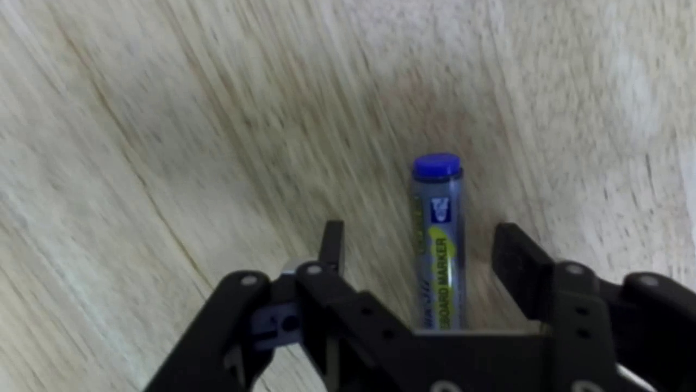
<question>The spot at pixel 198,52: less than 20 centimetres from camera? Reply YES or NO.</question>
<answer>YES</answer>
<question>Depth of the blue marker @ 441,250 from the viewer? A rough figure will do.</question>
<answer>15 centimetres</answer>
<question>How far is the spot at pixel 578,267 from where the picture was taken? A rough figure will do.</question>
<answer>12 centimetres</answer>
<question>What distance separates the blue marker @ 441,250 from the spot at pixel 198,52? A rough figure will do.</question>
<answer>11 centimetres</answer>
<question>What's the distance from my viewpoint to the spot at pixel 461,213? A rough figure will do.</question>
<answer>15 centimetres</answer>
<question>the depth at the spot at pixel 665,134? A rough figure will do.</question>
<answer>16 centimetres</answer>
